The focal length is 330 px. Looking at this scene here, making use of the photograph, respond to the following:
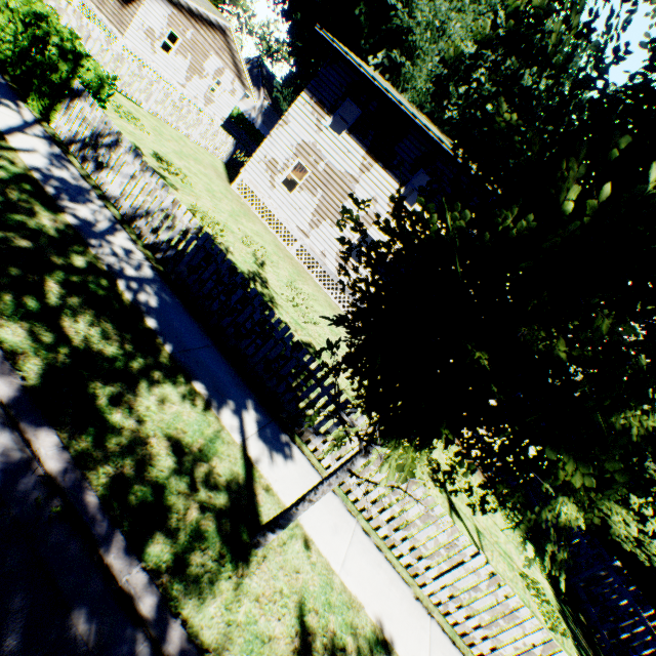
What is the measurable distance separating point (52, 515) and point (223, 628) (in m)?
1.86

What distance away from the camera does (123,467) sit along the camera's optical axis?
3.42m

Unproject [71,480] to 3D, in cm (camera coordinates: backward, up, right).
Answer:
(-301, -139, -235)

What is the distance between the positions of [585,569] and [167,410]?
15.5m

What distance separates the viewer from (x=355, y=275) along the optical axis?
16.0 metres

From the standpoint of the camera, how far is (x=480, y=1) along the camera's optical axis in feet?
82.6

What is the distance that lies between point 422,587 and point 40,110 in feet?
42.0

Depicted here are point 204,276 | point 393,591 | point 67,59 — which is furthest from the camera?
point 67,59

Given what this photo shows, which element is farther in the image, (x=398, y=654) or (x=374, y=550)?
(x=374, y=550)

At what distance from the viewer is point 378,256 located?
3.29 meters

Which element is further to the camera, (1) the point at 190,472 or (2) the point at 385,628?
(2) the point at 385,628

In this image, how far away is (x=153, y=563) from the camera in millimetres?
3018

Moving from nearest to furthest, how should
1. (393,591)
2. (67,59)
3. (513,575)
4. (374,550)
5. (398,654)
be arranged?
(398,654)
(393,591)
(374,550)
(67,59)
(513,575)

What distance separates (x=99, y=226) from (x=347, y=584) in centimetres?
730

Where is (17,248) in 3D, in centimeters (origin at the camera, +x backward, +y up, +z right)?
(-441, 107, -417)

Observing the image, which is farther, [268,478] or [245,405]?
[245,405]

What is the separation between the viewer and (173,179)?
457 inches

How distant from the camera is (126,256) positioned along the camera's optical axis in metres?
6.11

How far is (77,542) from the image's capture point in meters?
2.83

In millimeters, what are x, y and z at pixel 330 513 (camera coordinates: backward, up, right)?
(-5254, -2964, 41)

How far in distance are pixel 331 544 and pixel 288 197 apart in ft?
51.3

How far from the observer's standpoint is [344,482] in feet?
20.7

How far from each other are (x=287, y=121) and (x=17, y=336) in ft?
54.7
